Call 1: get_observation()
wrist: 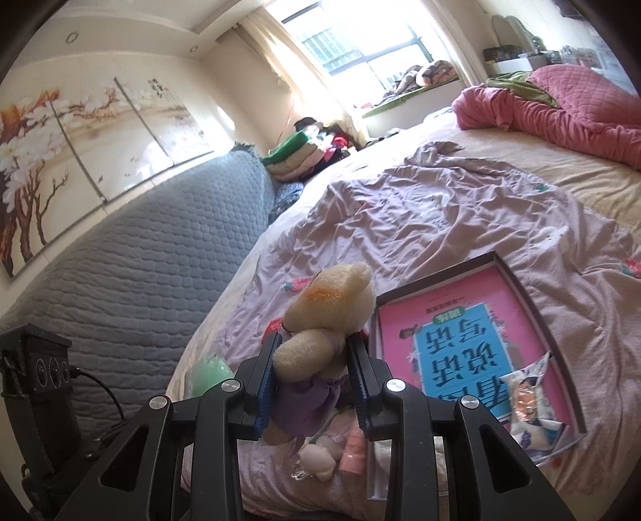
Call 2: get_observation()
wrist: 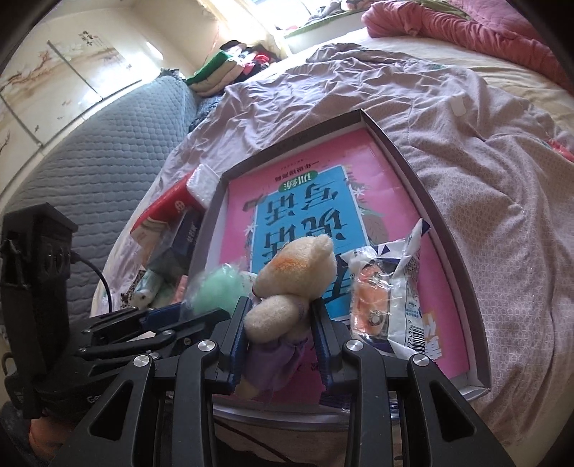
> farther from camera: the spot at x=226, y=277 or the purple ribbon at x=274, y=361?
the spot at x=226, y=277
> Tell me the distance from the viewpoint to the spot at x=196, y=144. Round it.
~65 cm
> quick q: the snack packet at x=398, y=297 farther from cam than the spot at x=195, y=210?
no
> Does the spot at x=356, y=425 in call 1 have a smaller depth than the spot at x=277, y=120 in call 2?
yes
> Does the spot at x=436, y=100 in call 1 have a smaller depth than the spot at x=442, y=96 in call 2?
no
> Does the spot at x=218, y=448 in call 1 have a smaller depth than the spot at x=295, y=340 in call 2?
yes
